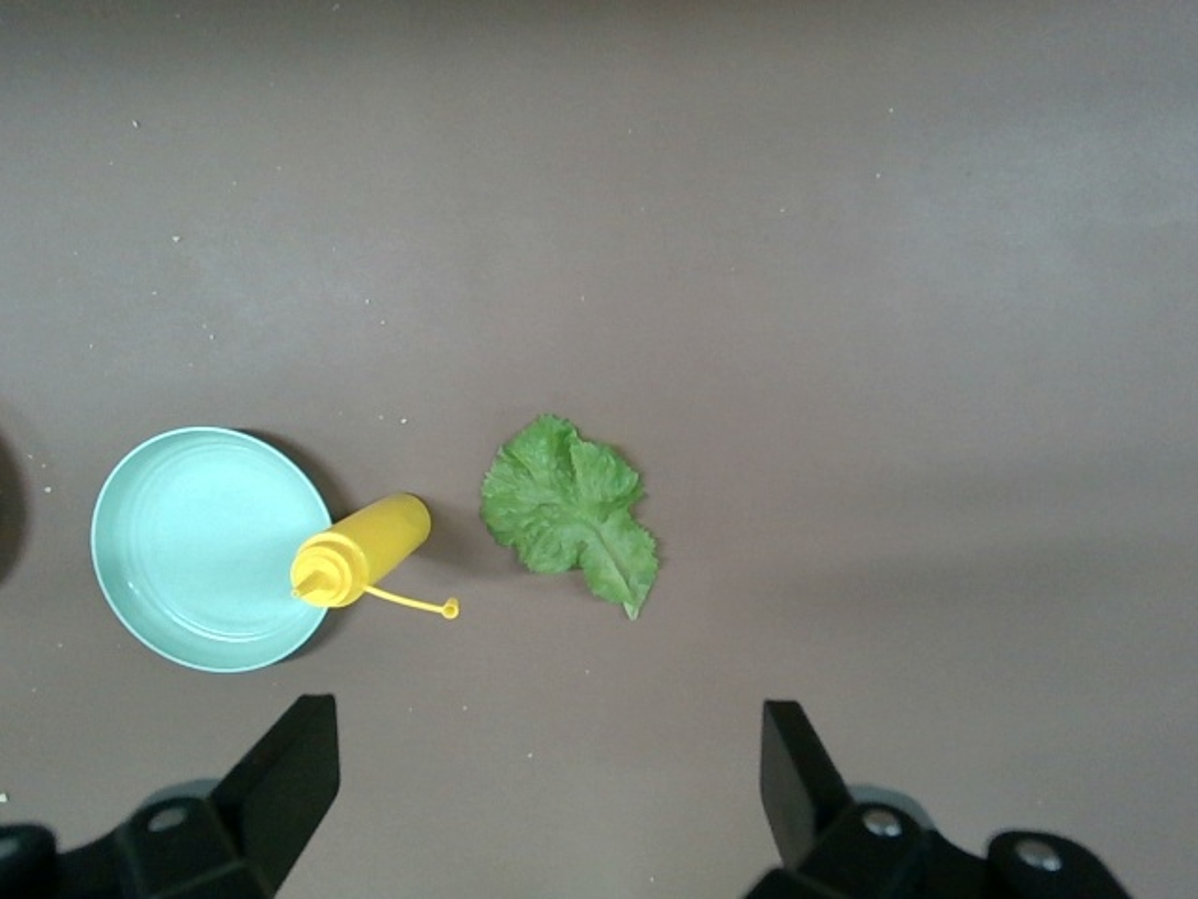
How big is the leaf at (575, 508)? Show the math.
Physical span ≈ 14.2 cm
Endpoints: (491, 466), (655, 548)
Apparent span = √((655 - 491)² + (548 - 466)²) = 183 px
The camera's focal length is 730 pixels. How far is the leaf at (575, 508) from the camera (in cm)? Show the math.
Depth = focal length × physical span / apparent span = 730 × 14.2 / 183 = 56.6 cm
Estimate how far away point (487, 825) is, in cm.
61.1
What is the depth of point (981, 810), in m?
0.584
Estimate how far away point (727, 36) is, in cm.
51.5
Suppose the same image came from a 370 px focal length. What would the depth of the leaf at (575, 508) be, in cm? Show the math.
Depth = focal length × physical span / apparent span = 370 × 14.2 / 183 = 28.7 cm
